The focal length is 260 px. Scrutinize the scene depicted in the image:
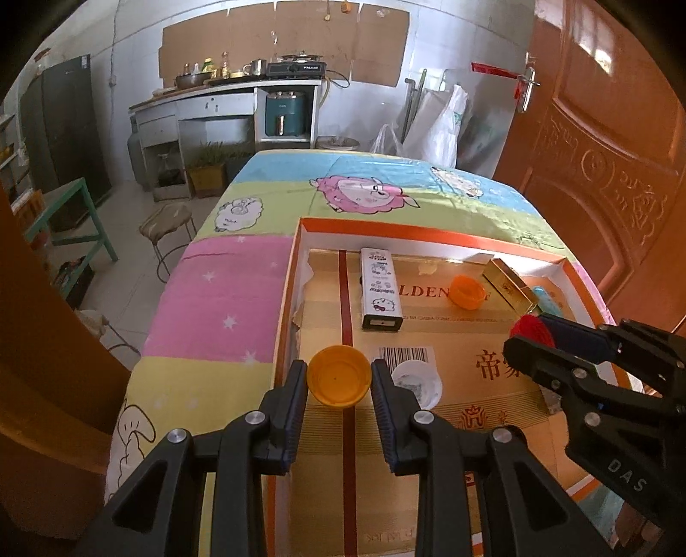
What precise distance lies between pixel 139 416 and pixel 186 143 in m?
1.759

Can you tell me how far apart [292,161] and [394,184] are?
0.165 metres

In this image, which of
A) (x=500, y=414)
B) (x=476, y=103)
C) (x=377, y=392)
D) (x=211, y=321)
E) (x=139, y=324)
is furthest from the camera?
(x=476, y=103)

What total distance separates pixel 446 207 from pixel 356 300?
216 mm

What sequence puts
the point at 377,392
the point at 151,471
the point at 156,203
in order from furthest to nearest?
the point at 156,203
the point at 377,392
the point at 151,471

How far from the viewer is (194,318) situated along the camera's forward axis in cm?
16.4

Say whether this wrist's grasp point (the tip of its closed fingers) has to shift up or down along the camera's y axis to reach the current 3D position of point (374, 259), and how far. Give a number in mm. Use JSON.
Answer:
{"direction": "up", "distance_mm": 66}

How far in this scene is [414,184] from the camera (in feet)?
1.134

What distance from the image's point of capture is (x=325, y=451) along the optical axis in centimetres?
11.9

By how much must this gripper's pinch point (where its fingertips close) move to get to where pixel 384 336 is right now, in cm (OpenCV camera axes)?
(2.8, -1.1, 3.3)

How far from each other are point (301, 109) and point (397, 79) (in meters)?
0.771

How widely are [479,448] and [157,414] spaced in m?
0.161

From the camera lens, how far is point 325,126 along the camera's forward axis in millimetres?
1552

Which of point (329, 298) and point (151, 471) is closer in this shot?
point (151, 471)

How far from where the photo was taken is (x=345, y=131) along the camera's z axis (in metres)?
1.606

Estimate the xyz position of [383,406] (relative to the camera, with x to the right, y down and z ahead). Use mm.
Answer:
(15, 38, 87)

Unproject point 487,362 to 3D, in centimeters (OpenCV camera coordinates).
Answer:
(10.1, 4.3, 15.8)

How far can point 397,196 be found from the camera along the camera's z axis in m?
0.314

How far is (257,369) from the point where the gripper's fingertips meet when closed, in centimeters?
5.2

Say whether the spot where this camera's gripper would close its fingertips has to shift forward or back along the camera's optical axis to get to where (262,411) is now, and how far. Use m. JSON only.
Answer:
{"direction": "back", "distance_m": 0.046}

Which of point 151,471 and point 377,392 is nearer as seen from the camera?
point 151,471

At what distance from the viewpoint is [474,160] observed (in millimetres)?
1182

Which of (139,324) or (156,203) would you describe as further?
(156,203)

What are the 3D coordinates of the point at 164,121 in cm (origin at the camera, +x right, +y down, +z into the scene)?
(-105.3, -106.6, 103.1)

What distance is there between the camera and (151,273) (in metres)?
1.037

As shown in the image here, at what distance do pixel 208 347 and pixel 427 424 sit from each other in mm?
137

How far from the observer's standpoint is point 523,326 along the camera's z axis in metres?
0.120
